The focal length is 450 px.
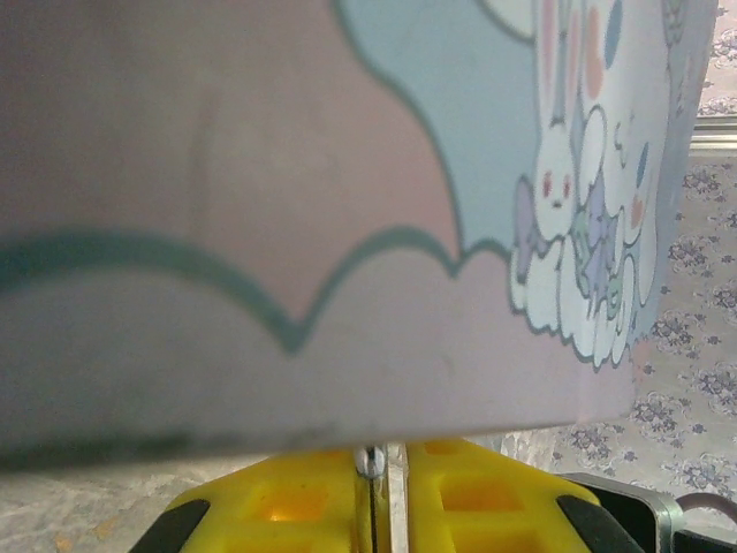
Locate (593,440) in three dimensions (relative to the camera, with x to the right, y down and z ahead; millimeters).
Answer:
(292, 210, 574)

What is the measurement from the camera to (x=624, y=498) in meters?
0.14

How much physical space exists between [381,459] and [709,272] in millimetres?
693

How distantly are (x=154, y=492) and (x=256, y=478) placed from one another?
0.06 meters

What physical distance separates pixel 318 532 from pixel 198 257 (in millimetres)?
37

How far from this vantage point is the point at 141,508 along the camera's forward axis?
10.3 cm

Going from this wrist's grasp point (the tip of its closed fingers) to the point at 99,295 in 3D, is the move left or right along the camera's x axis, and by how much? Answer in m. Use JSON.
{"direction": "left", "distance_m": 0.026}

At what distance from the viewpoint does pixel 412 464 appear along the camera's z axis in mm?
71

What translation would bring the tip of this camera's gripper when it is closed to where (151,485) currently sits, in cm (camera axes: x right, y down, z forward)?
(-5.2, 1.4, 1.2)

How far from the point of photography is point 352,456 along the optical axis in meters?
0.07

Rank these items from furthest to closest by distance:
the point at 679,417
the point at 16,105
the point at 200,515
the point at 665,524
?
1. the point at 679,417
2. the point at 665,524
3. the point at 200,515
4. the point at 16,105

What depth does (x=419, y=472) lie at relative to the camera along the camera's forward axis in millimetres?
68

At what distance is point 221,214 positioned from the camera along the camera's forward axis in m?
0.04

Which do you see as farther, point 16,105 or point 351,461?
point 351,461

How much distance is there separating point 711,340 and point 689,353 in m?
0.03

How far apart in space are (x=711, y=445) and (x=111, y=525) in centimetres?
64.0

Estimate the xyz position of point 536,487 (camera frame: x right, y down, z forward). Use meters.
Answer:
(0.024, 0.030, 0.063)

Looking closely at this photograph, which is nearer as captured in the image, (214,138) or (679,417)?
(214,138)

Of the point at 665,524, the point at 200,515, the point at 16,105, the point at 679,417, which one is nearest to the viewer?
the point at 16,105

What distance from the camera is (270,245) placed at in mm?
48

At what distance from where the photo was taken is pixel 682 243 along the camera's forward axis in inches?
24.40

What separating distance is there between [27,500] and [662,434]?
0.65m

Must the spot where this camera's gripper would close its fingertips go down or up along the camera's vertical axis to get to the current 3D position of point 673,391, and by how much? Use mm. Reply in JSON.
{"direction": "down", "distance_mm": 108}

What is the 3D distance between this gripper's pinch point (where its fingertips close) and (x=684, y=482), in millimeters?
597

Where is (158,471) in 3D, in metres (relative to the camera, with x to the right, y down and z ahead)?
(-0.049, 0.046, 0.106)

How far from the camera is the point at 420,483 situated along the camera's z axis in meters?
0.07
